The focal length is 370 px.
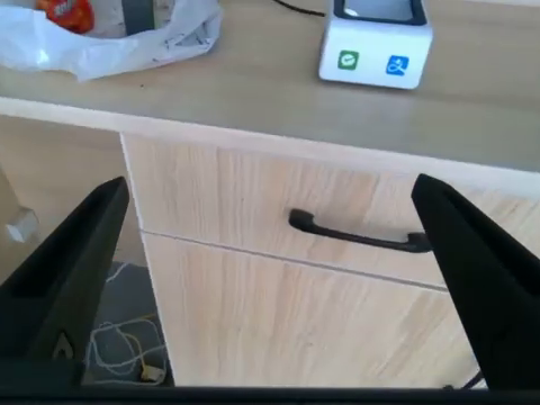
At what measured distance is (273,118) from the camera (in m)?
0.30

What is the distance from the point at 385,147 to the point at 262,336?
321 mm

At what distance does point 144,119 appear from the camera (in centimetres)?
28.8

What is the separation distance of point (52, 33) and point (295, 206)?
0.23 m

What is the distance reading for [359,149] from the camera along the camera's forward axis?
281 millimetres

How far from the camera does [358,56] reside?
33.1 centimetres

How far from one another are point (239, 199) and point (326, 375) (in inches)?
14.14

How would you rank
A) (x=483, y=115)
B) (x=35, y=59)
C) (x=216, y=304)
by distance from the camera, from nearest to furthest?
(x=35, y=59)
(x=483, y=115)
(x=216, y=304)

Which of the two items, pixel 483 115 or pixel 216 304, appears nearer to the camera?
pixel 483 115

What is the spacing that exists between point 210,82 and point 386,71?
0.16 metres

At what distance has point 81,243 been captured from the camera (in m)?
0.09

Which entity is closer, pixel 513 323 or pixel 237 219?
pixel 513 323

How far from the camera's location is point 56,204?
1.07 metres

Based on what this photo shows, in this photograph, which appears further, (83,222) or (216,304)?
(216,304)

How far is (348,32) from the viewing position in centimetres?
32.0

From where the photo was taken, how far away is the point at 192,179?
12.39 inches

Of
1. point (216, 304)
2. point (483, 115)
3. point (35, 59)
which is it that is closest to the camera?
point (35, 59)

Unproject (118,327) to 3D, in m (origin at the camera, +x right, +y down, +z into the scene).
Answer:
(-0.443, 0.368, 1.049)

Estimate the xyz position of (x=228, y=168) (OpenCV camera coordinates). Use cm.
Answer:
(-3.4, -2.8, 30.1)

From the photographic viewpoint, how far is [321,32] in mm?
436

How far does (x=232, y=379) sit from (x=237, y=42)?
518 mm

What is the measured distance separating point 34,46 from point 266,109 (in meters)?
0.18

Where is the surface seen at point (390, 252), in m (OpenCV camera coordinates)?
(0.112, 0.047, 0.349)
